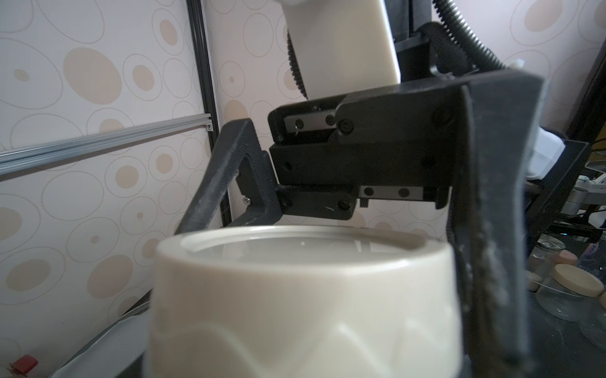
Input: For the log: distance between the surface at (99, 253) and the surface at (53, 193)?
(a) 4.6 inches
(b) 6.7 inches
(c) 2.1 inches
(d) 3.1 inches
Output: (b)
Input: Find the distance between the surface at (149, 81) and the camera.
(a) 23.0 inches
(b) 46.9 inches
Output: (a)
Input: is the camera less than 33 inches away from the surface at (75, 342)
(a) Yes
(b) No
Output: (a)
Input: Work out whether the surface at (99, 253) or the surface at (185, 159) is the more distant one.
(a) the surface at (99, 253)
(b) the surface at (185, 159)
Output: (b)
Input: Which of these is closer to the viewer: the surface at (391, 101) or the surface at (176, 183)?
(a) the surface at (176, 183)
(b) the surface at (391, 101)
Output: (b)
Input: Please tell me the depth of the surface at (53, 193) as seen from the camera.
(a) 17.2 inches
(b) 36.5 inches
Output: (a)
